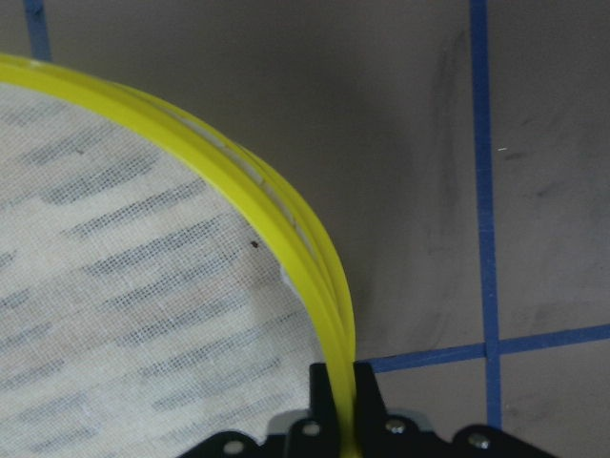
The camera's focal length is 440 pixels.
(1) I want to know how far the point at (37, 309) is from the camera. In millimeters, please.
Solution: 153 mm.
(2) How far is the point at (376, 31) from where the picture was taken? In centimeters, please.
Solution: 24.6 cm.
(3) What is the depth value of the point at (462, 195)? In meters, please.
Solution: 0.264 m.
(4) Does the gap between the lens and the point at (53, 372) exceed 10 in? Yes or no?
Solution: No.
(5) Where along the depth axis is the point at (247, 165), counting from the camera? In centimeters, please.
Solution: 12.6 cm.
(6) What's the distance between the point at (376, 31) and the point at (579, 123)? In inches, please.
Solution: 5.3 in.
